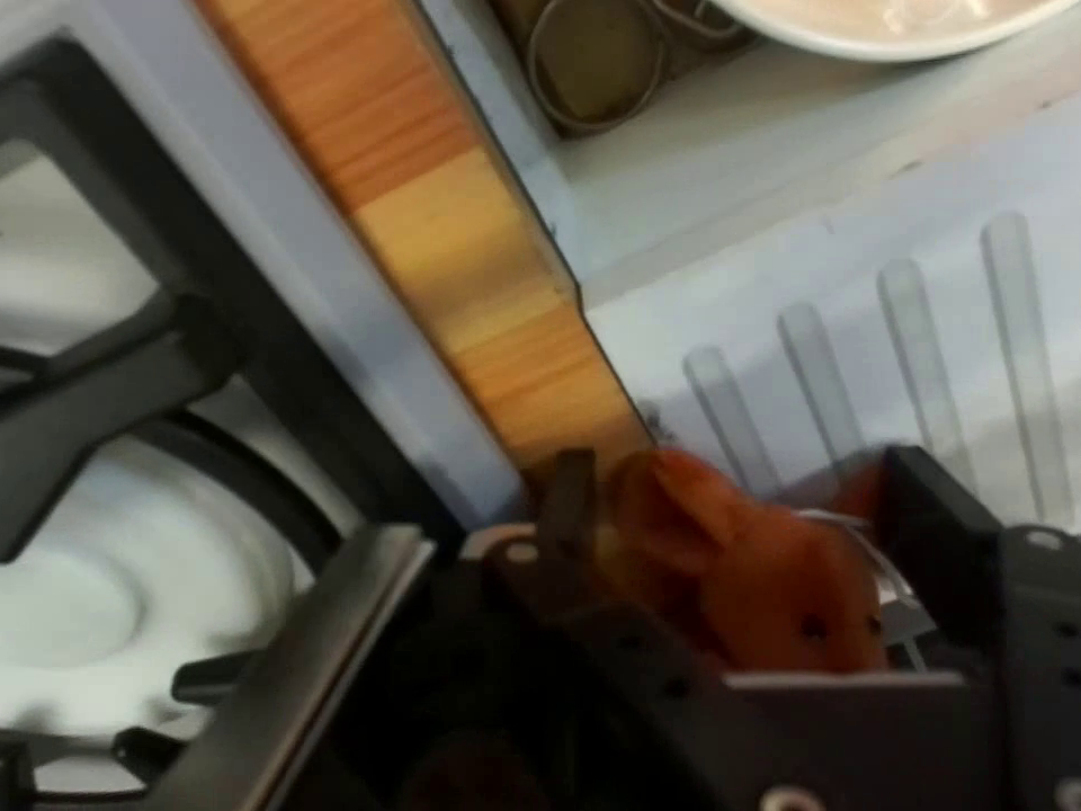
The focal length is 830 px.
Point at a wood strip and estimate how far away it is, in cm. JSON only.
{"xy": [502, 297], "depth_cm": 14.0}
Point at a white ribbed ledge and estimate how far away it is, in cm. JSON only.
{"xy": [961, 383], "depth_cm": 15.8}
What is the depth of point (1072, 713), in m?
0.08
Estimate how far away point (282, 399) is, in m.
0.12
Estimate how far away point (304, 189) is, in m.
0.12
